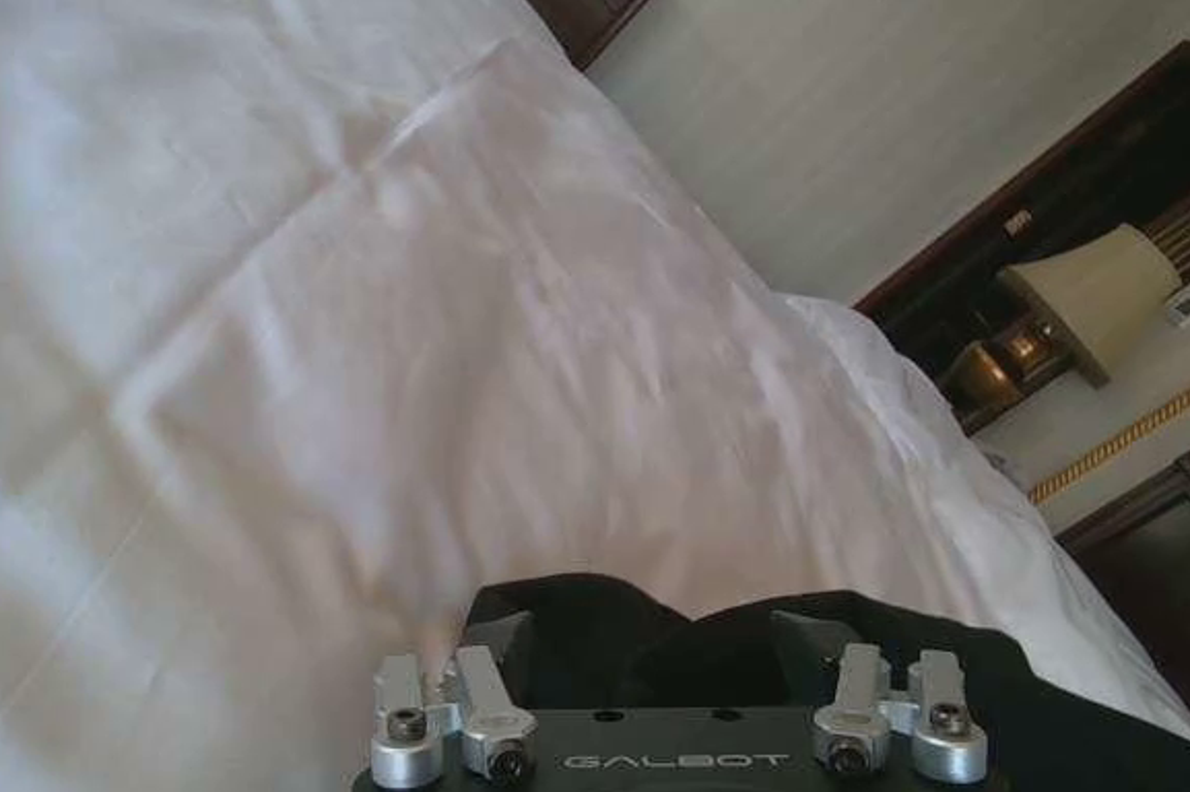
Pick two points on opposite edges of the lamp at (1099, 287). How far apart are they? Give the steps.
Physical span: about 33.5 cm
Opposite edges: (1052, 328), (1151, 242)
Span in the image = sqrt((1151 - 1052)^2 + (328 - 242)^2) = 131 px
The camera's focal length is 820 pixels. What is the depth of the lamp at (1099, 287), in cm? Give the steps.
Distance from the camera = focal length * physical span / span in the image = 820 * 33.5 / 131 = 209.7 cm
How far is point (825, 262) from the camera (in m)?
3.447
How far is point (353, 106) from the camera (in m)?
0.416
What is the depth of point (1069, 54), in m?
3.018
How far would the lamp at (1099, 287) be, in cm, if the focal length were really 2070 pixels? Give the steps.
Distance from the camera = focal length * physical span / span in the image = 2070 * 33.5 / 131 = 529.4 cm
